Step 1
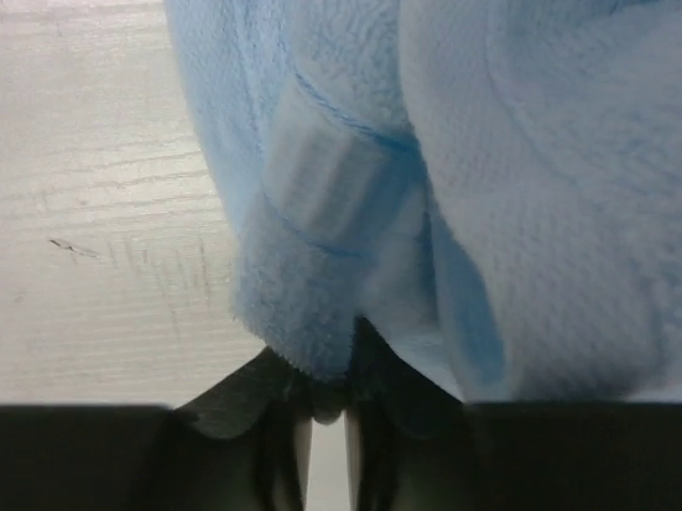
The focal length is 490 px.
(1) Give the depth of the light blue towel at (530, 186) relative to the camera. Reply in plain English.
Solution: It's 8.6 cm away.
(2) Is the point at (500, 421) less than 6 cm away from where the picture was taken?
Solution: Yes
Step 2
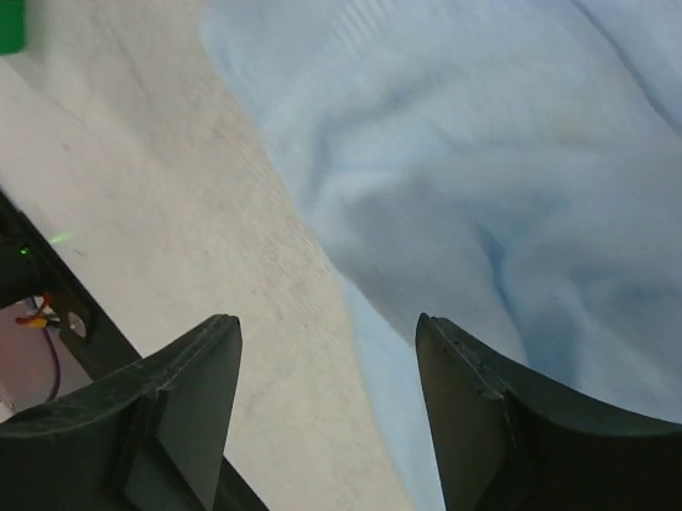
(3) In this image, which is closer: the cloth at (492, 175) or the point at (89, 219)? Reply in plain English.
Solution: The cloth at (492, 175), I think.
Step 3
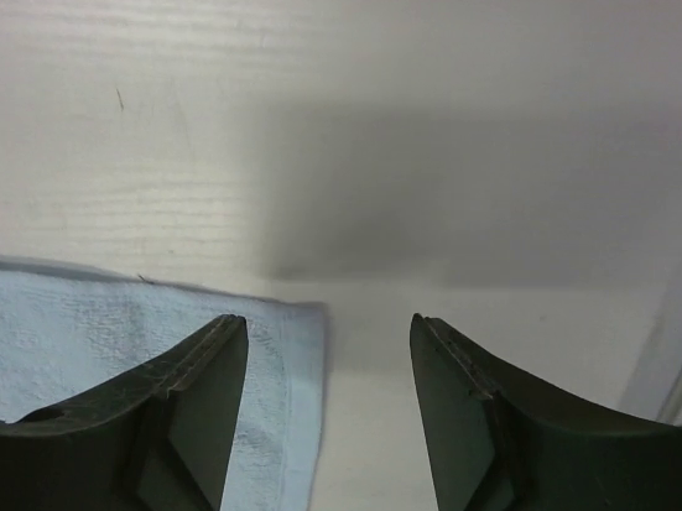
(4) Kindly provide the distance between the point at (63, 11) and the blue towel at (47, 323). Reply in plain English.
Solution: Somewhere around 10.9 cm.
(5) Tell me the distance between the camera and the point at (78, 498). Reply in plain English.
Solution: Maybe 5.4 cm.
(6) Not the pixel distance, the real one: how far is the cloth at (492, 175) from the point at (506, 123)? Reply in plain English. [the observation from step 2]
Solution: roughly 2.1 cm
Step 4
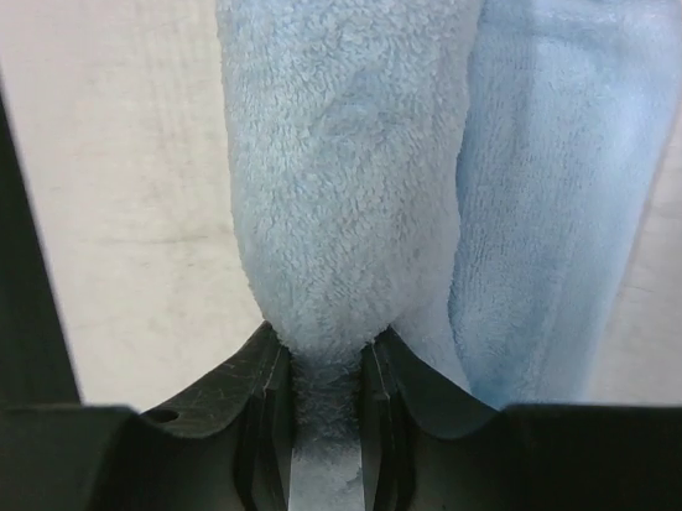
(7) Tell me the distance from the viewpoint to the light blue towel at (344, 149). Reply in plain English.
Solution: Around 10.2 cm.
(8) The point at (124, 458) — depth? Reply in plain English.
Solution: Maybe 3.7 cm.
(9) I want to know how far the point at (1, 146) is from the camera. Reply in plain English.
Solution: Approximately 22.6 cm.
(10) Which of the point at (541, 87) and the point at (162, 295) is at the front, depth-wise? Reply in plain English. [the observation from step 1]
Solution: The point at (541, 87).
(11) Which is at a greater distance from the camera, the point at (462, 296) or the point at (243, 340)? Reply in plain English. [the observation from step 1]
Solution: Looks like the point at (243, 340).
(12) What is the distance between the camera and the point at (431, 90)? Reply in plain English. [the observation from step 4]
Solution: It's 10.4 cm away.
